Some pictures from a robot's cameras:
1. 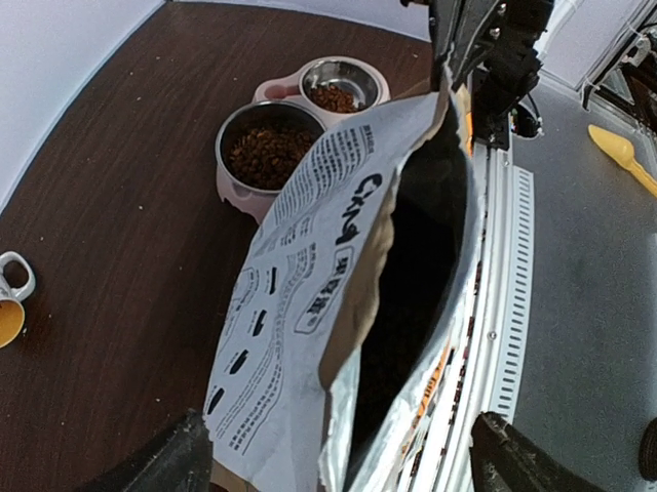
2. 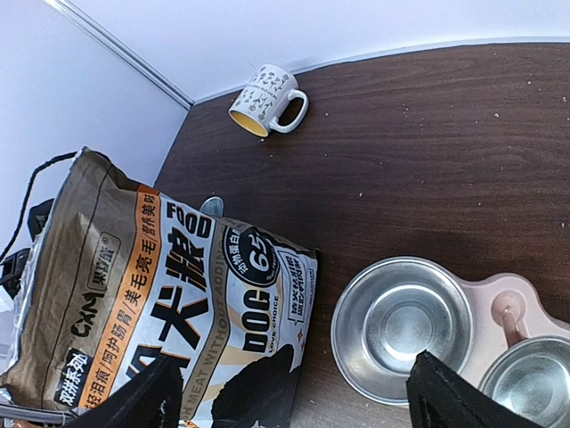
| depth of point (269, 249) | 28.4 cm |
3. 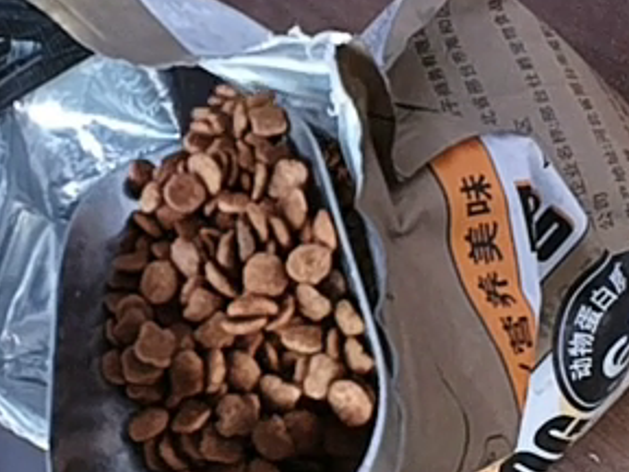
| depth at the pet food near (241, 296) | 13.9 cm |
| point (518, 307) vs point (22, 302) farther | point (22, 302) |
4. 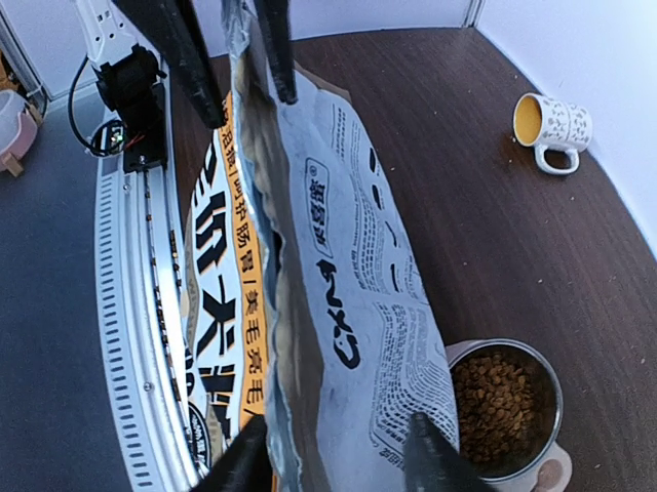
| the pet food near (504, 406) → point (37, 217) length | 65.5 cm |
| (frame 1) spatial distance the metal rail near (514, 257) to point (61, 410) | 64.1 cm |
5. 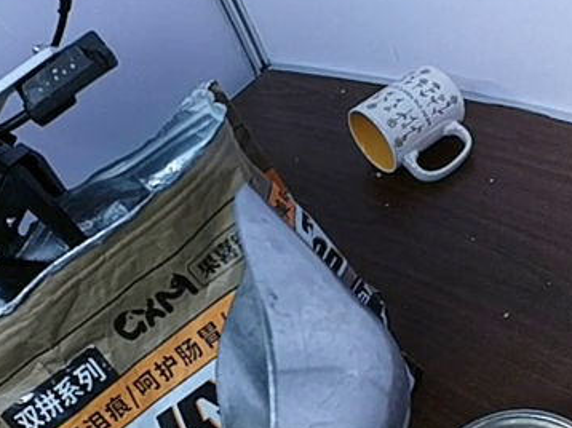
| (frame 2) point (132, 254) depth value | 17.4 cm |
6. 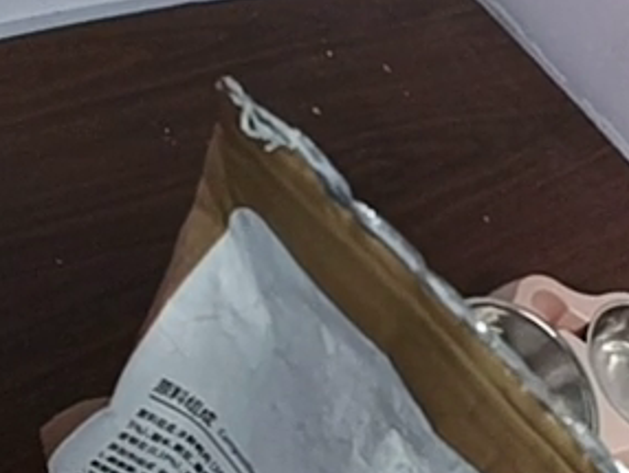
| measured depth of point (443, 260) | 57.4 cm |
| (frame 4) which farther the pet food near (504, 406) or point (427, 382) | the pet food near (504, 406) |
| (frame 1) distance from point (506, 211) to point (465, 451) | 33.3 cm |
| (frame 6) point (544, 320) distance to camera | 47.0 cm |
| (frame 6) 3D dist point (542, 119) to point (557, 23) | 17.4 cm |
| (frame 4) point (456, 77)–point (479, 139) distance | 16.5 cm |
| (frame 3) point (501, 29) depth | 24.7 cm |
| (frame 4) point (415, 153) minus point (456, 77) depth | -9.9 cm |
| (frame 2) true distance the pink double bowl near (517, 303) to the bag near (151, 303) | 29.3 cm |
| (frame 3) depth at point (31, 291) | 21.7 cm |
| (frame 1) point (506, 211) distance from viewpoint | 46.2 cm |
